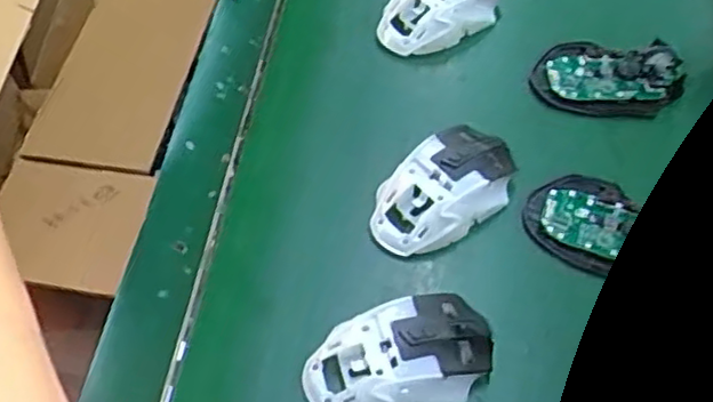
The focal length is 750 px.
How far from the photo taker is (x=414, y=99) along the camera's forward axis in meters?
0.585

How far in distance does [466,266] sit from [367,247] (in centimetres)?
6.9

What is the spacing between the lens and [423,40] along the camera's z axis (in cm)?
59.8

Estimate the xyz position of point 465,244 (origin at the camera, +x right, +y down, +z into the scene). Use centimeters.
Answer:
(7.6, 3.0, 51.7)

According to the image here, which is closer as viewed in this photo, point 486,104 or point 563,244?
point 563,244

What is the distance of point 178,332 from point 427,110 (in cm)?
24.9

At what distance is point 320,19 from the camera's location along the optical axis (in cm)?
63.6

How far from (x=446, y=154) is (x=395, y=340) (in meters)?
0.138

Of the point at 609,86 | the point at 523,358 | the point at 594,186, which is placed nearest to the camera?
the point at 523,358

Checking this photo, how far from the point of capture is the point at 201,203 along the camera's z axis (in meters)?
0.530

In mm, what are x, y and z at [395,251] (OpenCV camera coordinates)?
(27, 35, 509)

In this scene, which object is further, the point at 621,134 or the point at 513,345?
the point at 621,134

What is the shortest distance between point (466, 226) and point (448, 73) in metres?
0.152

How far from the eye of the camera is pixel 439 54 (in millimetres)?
603

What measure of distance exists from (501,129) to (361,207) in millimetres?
123

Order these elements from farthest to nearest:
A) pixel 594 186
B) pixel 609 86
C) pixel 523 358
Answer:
pixel 609 86, pixel 594 186, pixel 523 358

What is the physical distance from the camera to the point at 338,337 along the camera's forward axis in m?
0.451

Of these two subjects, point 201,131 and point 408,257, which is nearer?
point 408,257

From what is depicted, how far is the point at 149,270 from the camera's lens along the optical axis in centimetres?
50.5

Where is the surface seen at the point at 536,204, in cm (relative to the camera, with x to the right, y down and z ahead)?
(12.8, 0.3, 53.1)

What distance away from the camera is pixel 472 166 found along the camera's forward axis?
1.671 ft

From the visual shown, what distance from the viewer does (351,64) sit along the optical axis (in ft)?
2.023

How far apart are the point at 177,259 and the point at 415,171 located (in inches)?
6.77
